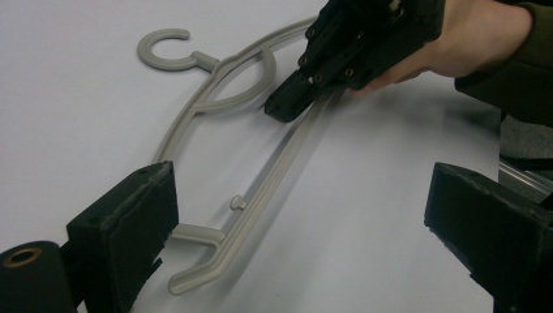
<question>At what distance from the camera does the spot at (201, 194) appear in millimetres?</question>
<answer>197mm</answer>
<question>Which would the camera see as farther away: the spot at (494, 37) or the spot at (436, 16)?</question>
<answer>the spot at (494, 37)</answer>
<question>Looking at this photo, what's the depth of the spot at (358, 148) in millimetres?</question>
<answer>252mm</answer>
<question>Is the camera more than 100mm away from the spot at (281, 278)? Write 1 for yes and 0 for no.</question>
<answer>1</answer>
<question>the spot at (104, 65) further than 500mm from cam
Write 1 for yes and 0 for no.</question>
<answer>0</answer>
